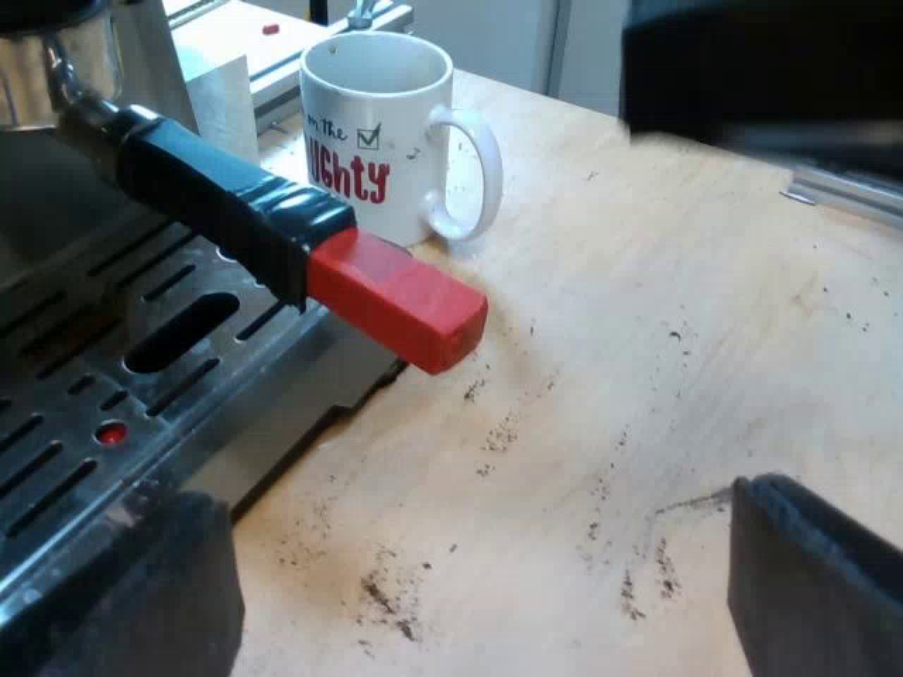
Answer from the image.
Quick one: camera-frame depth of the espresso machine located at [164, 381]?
32.3 centimeters
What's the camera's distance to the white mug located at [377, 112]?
43.3 centimeters
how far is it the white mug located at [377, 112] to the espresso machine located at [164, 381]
18.6 centimeters
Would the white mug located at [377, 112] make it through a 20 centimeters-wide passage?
Yes
